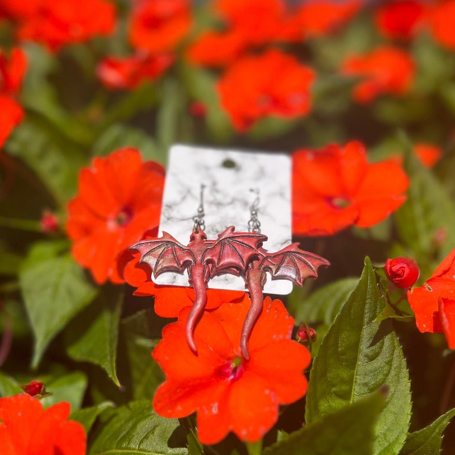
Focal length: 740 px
Operator: How far is it from the dragon wing seen at 292,264 over to the spot at 361,306 (cm)? Just the number.
Robot: 3.1
Operator: Depth to the green leaf seen at 52,297, please. (in cm) Just the number.
Robot: 36.4
Operator: Which is closer to where the photo was taken from, the silver ear wire seen at 199,212 or the red flower seen at 231,372?
Robot: red flower
